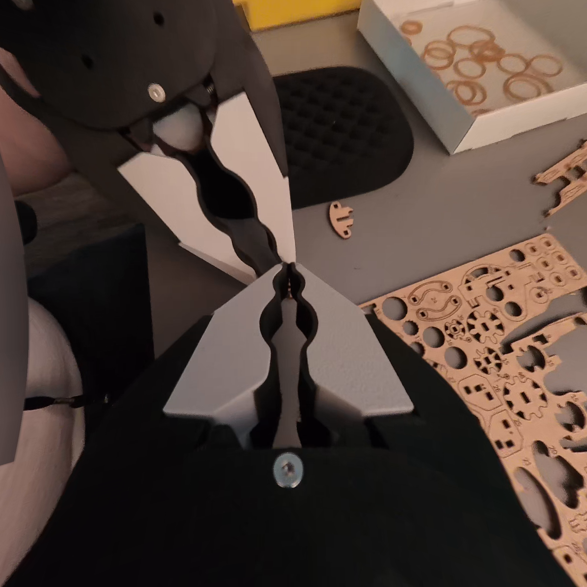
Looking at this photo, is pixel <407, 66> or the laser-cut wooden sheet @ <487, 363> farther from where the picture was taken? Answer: Pixel <407, 66>
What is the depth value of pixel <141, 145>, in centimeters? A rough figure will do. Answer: Roughly 12 cm
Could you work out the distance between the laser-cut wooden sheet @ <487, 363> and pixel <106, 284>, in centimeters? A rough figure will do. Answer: Roughly 38 cm
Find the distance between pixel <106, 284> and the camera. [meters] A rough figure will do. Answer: Roughly 0.31 m
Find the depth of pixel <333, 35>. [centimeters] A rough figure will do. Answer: Roughly 26 cm
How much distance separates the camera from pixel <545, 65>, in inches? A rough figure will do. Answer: Roughly 9 in
